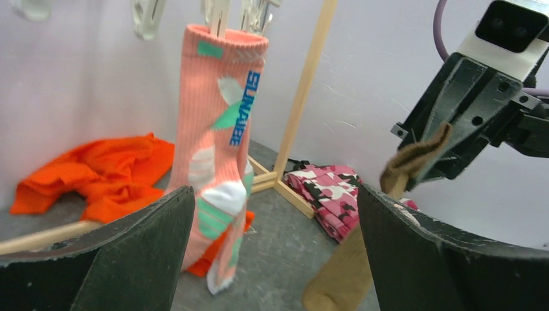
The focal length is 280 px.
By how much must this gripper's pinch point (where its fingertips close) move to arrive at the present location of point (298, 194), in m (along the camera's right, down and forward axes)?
(0.048, 0.072, 0.531)

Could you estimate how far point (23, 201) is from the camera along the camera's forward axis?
0.462 m

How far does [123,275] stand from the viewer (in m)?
0.080

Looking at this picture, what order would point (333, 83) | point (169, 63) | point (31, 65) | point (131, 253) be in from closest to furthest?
point (131, 253) → point (31, 65) → point (169, 63) → point (333, 83)

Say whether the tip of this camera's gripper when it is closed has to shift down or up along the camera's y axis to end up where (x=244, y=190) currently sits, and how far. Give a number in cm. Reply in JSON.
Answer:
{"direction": "down", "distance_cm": 2.5}

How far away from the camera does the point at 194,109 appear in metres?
0.277

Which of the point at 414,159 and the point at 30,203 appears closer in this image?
the point at 414,159

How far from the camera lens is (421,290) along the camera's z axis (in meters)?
0.083

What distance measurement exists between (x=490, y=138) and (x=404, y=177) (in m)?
0.108

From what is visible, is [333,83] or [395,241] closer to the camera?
[395,241]

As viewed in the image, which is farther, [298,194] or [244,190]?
[298,194]

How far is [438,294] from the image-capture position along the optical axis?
0.243 feet

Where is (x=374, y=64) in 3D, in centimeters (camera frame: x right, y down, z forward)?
(24.9, -24.0, 72.8)

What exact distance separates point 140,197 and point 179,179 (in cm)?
22.9

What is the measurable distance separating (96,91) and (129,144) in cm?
13.2

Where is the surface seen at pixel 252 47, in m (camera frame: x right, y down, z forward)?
(-0.025, -0.102, 0.261)

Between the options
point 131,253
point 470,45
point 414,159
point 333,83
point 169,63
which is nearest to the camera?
point 131,253

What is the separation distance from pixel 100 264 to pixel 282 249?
0.494m

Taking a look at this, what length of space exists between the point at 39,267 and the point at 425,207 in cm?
85.7

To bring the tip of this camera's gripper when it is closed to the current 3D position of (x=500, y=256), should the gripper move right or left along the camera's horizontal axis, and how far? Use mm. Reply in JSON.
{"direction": "right", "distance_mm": 47}

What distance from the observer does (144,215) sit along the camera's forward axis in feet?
0.331

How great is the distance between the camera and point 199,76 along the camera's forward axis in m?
0.265

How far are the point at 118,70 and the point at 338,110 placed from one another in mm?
558

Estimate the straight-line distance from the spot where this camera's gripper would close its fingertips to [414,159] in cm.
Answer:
11.1

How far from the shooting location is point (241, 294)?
1.418ft

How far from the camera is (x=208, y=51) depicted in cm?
25.3

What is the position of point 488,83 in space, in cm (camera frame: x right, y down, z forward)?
(17.2, -6.0, 22.8)
